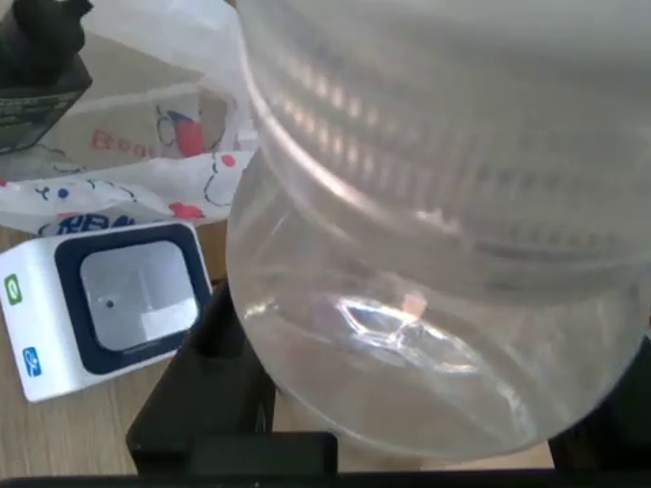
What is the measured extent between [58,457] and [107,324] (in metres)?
0.097

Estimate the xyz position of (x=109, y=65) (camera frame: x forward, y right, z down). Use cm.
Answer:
(38.3, -18.4, -15.3)

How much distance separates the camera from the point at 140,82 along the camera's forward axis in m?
0.404

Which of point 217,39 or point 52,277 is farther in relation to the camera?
point 217,39

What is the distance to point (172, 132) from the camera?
1.364 ft

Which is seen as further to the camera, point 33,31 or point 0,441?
point 0,441

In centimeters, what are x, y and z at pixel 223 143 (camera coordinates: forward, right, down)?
(44.1, -10.1, -10.0)

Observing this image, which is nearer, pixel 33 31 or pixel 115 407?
pixel 33 31

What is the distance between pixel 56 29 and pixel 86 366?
0.183 metres

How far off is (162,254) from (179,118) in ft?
0.542

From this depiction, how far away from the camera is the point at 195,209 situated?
1.097ft

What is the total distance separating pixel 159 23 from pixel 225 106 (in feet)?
0.362

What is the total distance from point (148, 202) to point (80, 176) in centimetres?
4.4

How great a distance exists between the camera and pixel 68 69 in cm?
24.7

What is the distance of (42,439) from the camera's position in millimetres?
291

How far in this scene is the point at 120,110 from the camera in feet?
1.258

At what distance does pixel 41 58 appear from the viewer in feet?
0.743

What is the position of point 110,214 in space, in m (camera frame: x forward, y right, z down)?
(0.285, -0.136, -0.019)

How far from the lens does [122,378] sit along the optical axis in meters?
0.335

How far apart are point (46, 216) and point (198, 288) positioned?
0.359 ft

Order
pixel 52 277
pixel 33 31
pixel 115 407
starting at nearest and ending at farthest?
pixel 33 31, pixel 52 277, pixel 115 407

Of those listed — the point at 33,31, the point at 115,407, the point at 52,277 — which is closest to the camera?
the point at 33,31

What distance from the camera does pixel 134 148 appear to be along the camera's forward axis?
0.386m
